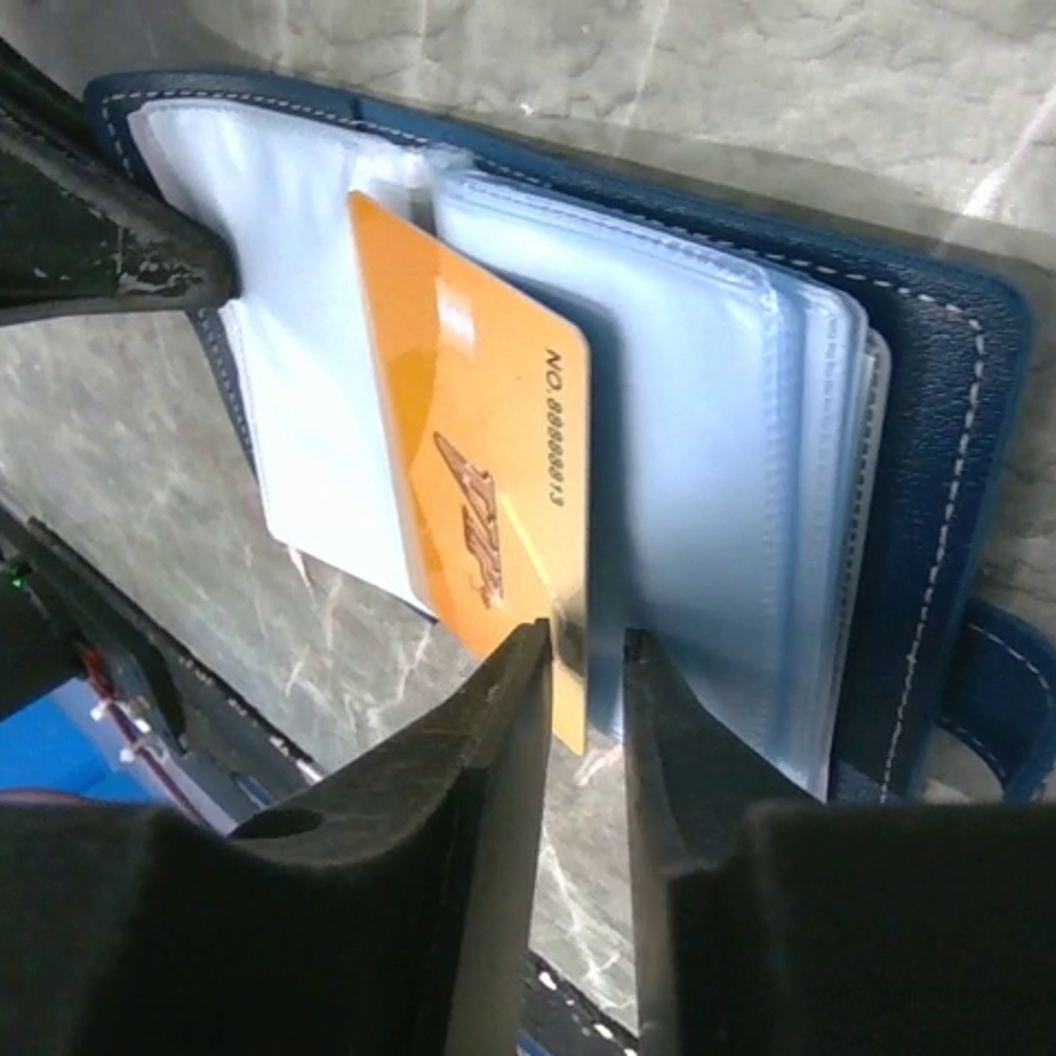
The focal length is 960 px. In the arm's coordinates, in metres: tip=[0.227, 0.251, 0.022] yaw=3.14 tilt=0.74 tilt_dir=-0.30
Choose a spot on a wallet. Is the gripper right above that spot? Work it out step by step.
Wallet: at (841, 372)
Going straight down, the gripper lands at: (643, 598)
Gap right in the picture ≈ 0.035 m
Gap up in the picture ≈ 0.059 m
Picture right, in the arm's axes = (cos(yaw), sin(yaw)) = (cos(3.14), sin(3.14)) = (-1.000, 0.002)
Picture up, in the arm's axes = (-sin(yaw), cos(yaw)) = (-0.002, -1.000)
Move = gap right × picture right + gap up × picture up = 0.035 × (-1.000, 0.002) + 0.059 × (-0.002, -1.000) = (-0.035, -0.059) m
New position = tip + move = (0.227, 0.251) + (-0.035, -0.059) = (0.192, 0.192) m
Distance to move = √((-0.035)² + (-0.059)²) = 0.069 m
Lined up (within 0.02 m)? 0.069 ≥ 0.02, so no
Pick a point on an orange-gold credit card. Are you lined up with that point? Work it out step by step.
Orange-gold credit card: at (485, 361)
Going straight down, the gripper lands at: (643, 598)
Gap right in the picture ≈ -0.017 m
Gap up in the picture ≈ 0.043 m
Picture right, in the arm's axes = (cos(yaw), sin(yaw)) = (cos(3.14), sin(3.14)) = (-1.000, 0.002)
Picture up, in the arm's axes = (-sin(yaw), cos(yaw)) = (-0.002, -1.000)
Move = gap right × picture right + gap up × picture up = -0.017 × (-1.000, 0.002) + 0.043 × (-0.002, -1.000) = (0.017, -0.043) m
New position = tip + move = (0.227, 0.251) + (0.017, -0.043) = (0.244, 0.208) m
Distance to move = √(0.017² + (-0.043)²) = 0.046 m
Lined up (within 0.02 m)? 0.046 ≥ 0.02, so no
